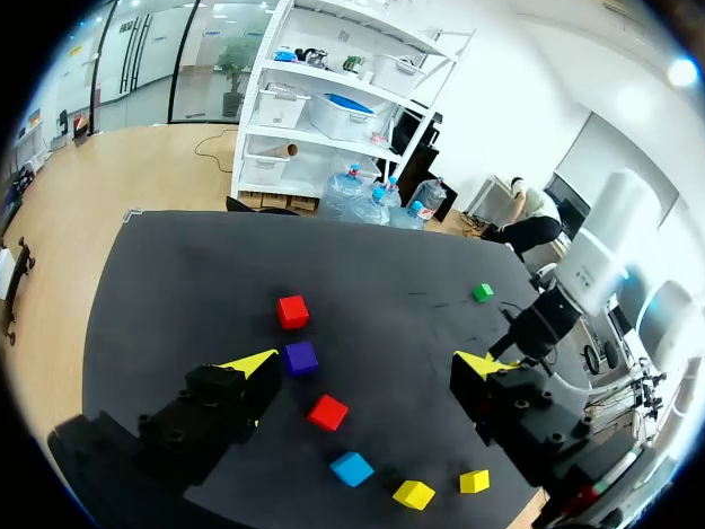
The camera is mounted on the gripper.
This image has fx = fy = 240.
closer one (point column 245, row 105, point column 175, row 372) = point column 175, row 372
closer one (point column 254, row 191, point column 199, row 141) = point column 254, row 191
closer one (point column 510, row 272, point column 272, row 417) = point column 272, row 417
distance camera to point column 387, row 469 (cm) = 19.9
point-to-point distance point column 510, row 272–point column 175, row 372 (cm) = 86.7
